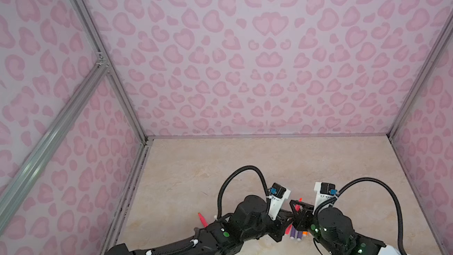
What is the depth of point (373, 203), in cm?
100.2
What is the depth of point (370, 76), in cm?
103.7
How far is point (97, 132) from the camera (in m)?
0.941
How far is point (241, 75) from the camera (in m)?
1.034
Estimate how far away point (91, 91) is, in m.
0.837
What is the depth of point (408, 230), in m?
0.930
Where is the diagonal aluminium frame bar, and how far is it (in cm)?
(96, 76), 87.1 cm
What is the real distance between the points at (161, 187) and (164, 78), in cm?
43.6
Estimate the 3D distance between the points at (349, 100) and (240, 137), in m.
0.512
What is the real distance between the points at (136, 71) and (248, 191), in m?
0.639
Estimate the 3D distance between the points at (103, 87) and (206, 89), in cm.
38.0
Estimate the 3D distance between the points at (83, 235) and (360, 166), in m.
1.072
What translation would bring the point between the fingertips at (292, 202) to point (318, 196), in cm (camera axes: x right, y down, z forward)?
5.6, -2.9, -8.9
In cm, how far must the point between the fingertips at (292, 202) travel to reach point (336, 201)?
14.8
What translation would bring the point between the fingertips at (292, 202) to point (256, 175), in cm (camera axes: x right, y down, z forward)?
-10.9, -8.9, -13.7
